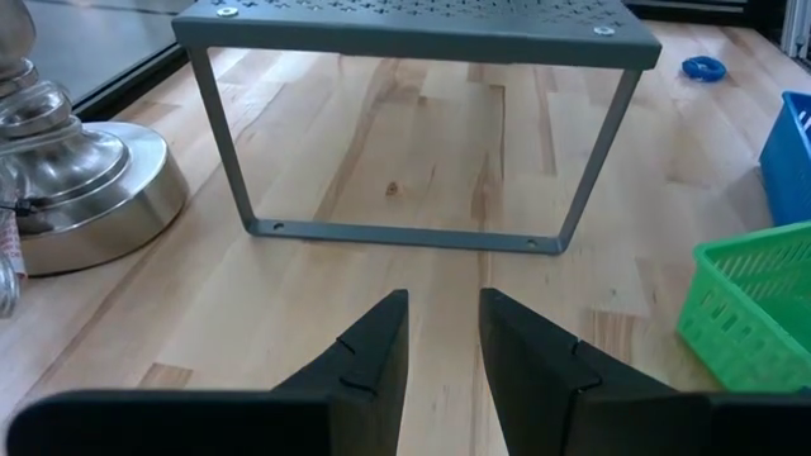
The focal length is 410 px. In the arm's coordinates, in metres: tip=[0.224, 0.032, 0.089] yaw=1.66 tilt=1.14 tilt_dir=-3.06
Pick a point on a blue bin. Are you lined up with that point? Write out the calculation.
Blue bin: at (787, 151)
Going straight down, the gripper lands at: (427, 444)
Offset right in the picture ≈ 0.268 m
Offset up in the picture ≈ 0.190 m
Picture right, in the arm's axes = (cos(yaw), sin(yaw)) = (cos(1.66), sin(1.66)) = (-0.089, 0.996)
Picture up, in the arm's axes = (-sin(yaw), cos(yaw)) = (-0.996, -0.089)
Move = offset right × picture right + offset up × picture up = 0.268 × (-0.089, 0.996) + 0.190 × (-0.996, -0.089) = (-0.213, 0.250) m
Goal = tip + move = (0.224, 0.032) + (-0.213, 0.250) = (0.011, 0.282) m
Distance to move = √((-0.213)² + 0.250²) = 0.328 m
Lined up (within 0.02 m)? 0.328 ≥ 0.02, so no
